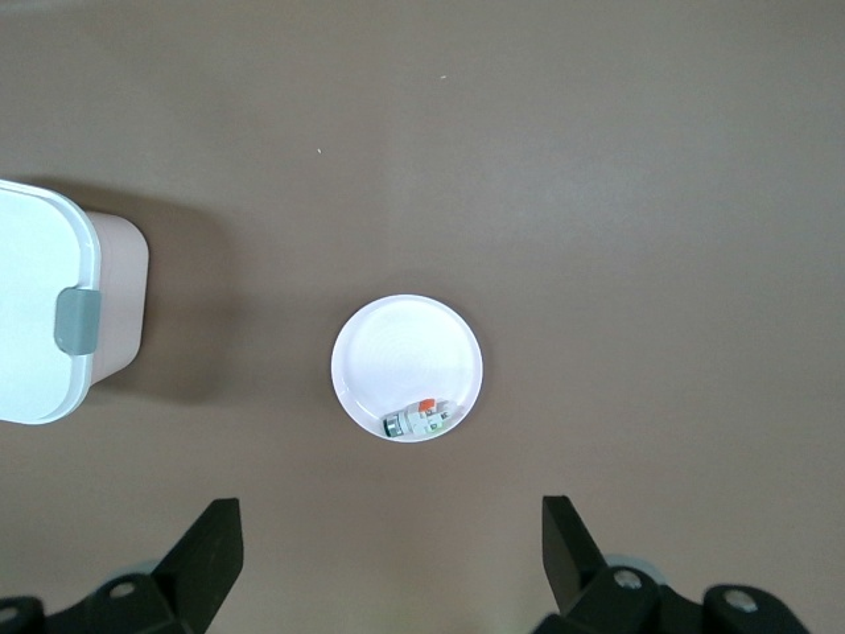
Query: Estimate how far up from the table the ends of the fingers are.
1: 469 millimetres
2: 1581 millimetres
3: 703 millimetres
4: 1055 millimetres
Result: 1
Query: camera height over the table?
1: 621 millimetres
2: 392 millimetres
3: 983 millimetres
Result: 1
